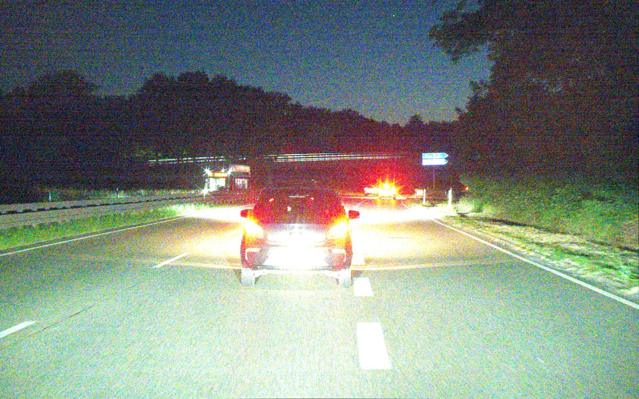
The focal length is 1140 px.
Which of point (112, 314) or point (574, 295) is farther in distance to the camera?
point (574, 295)

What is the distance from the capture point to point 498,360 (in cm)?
997

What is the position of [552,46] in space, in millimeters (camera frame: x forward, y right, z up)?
(33554, 6909, 4373)

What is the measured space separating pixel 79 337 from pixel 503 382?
14.8 ft

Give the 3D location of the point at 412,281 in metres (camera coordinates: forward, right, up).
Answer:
(18.10, 1.50, -1.36)

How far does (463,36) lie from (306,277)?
35143mm

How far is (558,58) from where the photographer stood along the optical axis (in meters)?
37.9

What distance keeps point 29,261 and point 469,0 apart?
32200 millimetres

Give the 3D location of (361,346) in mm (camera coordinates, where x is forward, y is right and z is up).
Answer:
(10950, 424, -1439)

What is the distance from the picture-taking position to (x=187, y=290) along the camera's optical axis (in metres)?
16.4

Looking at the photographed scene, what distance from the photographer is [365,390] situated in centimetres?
862

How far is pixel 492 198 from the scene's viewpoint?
193 ft

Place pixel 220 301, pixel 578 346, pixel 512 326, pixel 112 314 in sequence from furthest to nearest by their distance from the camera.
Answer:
1. pixel 220 301
2. pixel 112 314
3. pixel 512 326
4. pixel 578 346

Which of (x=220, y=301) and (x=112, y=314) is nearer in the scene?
(x=112, y=314)

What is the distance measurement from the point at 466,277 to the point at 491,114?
1675 inches

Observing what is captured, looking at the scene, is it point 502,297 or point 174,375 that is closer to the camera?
point 174,375

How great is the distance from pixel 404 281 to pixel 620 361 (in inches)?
322

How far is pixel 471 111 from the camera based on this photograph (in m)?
63.4

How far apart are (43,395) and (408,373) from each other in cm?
296

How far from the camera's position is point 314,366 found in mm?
9645

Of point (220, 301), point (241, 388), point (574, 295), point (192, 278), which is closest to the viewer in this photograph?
point (241, 388)

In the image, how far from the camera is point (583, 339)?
37.0 ft

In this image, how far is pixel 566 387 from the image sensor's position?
8.69 meters
